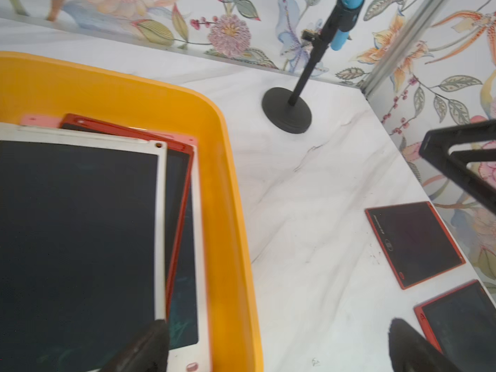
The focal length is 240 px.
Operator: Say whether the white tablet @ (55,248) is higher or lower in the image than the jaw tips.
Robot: Higher
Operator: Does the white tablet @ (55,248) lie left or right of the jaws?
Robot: Left
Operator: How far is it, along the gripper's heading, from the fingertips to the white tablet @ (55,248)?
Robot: About 4.2 inches
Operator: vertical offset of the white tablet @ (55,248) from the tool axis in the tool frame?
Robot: 1.7 inches down
